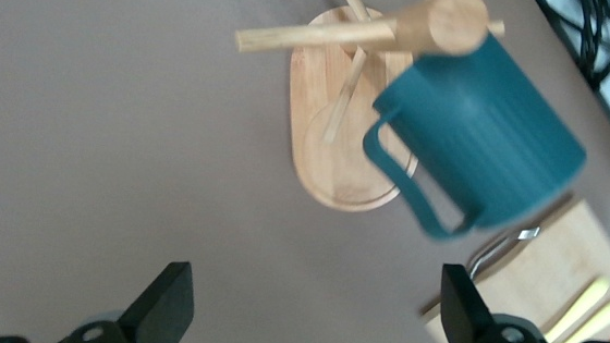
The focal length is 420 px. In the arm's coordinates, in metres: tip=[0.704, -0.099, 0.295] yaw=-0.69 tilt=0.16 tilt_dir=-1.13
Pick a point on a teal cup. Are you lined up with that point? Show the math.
Teal cup: at (468, 113)
Spot straight below the gripper: (293, 146)
Error right in the image: about 0.081 m
Error up in the image: about 0.060 m
Image right, in the arm's axes = (cos(yaw), sin(yaw)) = (cos(-0.69), sin(-0.69)) = (0.771, -0.637)
Image up, in the arm's axes = (-sin(yaw), cos(yaw)) = (0.637, 0.771)
Move = error right * image right + error up * image up = 0.081 * (0.771, -0.637) + 0.060 * (0.637, 0.771) = (0.101, -0.005) m
New position = tip + move = (0.704, -0.099) + (0.101, -0.005) = (0.805, -0.104) m
Distance to move = sqrt(0.101^2 + (-0.005)^2) = 0.101 m
Lined up (within 0.02 m)? 0.101 >= 0.02, so no
